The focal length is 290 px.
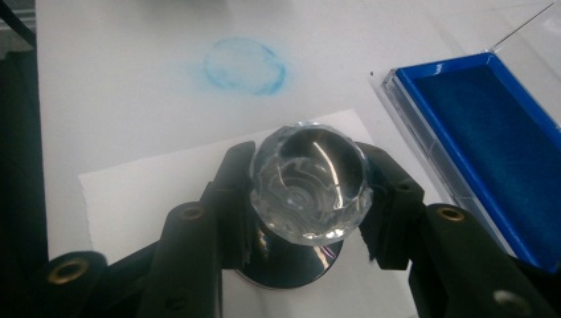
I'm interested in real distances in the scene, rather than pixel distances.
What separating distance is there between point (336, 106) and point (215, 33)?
3.51 inches

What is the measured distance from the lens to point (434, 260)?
0.062 metres

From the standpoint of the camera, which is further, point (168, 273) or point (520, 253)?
point (520, 253)

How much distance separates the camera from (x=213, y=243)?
0.062 metres

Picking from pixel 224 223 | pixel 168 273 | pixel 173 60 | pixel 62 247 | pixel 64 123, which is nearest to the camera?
pixel 168 273

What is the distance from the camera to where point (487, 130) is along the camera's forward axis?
166 millimetres

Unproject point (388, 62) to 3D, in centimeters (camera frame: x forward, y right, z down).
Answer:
(19.8, 7.5, -6.6)

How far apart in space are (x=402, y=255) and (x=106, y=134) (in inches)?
5.40

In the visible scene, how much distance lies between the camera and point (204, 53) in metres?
0.172

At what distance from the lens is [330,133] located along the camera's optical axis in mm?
88

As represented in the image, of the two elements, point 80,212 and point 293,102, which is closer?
point 80,212

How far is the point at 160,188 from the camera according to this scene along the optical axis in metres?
0.131

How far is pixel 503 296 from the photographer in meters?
0.048

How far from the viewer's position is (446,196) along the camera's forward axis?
0.157m

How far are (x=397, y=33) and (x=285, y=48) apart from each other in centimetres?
9.2

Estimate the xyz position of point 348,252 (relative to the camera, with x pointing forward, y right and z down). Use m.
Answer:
(0.133, 0.032, 0.043)

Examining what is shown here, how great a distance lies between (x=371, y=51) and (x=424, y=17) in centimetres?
7.2
